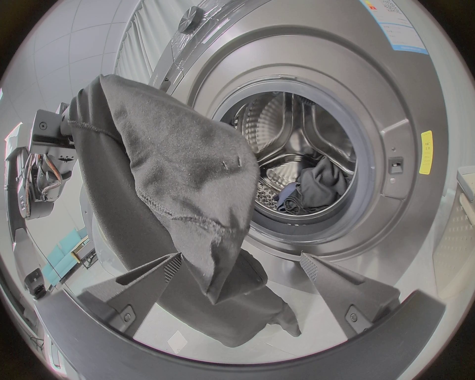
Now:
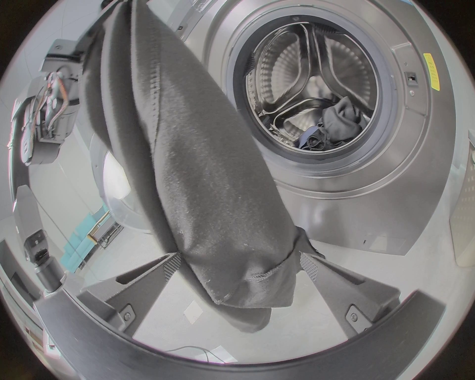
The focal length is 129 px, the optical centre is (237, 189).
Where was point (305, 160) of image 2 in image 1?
[280, 225]
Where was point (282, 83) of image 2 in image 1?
[267, 134]
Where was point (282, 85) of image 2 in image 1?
[266, 135]
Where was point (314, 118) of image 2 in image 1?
[295, 169]
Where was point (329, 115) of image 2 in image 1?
[307, 178]
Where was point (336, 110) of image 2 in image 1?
[313, 174]
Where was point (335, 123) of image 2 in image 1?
[311, 187]
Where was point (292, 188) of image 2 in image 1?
[267, 248]
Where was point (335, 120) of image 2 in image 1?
[312, 184]
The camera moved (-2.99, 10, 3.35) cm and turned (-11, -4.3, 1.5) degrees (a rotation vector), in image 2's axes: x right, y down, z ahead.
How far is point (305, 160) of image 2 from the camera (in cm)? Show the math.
Same point in image 1: (280, 225)
Lens distortion: too large to triangulate
Estimated depth ≈ 28.8 cm
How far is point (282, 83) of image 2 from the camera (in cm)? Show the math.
Same point in image 1: (267, 134)
Lens distortion: too large to triangulate
Estimated depth ≈ 38.8 cm
